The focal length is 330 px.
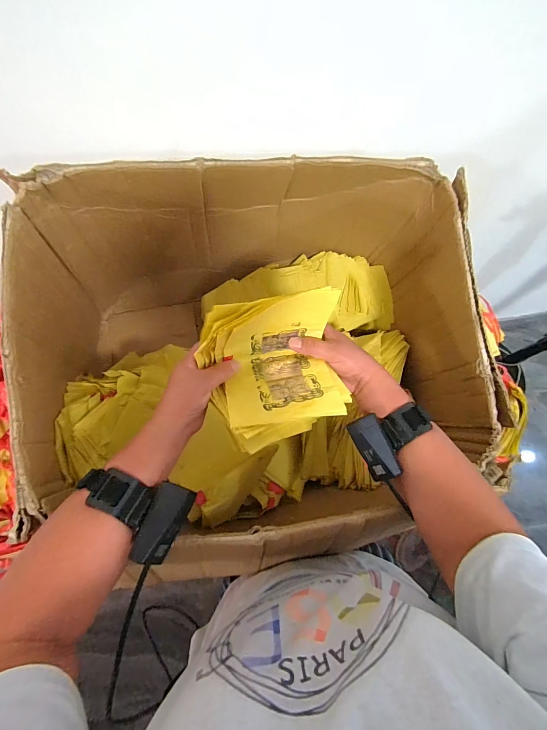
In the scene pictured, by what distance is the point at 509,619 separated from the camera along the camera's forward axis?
236 mm

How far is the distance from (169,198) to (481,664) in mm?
583

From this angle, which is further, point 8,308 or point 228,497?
point 228,497

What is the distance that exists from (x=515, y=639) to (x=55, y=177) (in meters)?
0.613

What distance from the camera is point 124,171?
0.405 m

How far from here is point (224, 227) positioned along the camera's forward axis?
59.5 cm

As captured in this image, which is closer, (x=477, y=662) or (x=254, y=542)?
(x=477, y=662)

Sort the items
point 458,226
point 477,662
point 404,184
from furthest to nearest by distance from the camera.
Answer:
point 404,184
point 458,226
point 477,662

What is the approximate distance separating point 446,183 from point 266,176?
0.253 meters

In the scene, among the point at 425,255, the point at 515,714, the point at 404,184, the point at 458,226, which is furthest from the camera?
the point at 425,255

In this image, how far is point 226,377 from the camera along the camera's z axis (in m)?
0.367

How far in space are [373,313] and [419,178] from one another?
29.9cm

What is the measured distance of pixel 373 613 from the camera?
0.242m

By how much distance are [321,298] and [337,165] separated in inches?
8.87

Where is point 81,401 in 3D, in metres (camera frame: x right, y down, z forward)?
(-0.284, 0.054, 0.482)

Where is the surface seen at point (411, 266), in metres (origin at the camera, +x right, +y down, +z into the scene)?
(0.257, -0.183, 0.606)

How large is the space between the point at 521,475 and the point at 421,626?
148.4cm

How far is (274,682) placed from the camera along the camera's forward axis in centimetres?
21.3

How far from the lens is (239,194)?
1.671 feet

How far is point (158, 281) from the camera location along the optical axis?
0.701 metres

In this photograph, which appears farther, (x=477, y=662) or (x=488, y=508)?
(x=488, y=508)

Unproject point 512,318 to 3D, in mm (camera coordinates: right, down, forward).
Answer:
(1065, -206, 1456)

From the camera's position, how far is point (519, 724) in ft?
0.553
